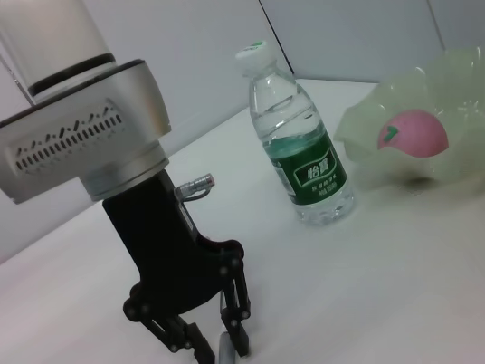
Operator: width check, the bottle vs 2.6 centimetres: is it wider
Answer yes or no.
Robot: Yes
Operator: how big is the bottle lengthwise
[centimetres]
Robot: 17.9
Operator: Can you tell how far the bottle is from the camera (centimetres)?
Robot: 48.1
